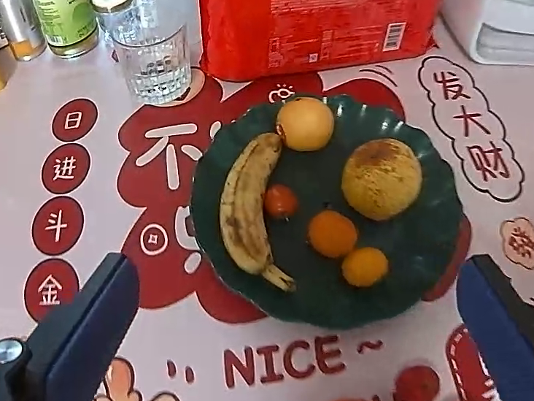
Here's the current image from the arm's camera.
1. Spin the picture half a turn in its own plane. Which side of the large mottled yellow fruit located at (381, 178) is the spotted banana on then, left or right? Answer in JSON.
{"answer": "right"}
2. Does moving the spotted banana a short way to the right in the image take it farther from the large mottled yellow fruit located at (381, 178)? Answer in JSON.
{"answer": "no"}
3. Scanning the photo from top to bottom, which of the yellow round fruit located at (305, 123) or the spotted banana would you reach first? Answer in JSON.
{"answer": "the yellow round fruit"}
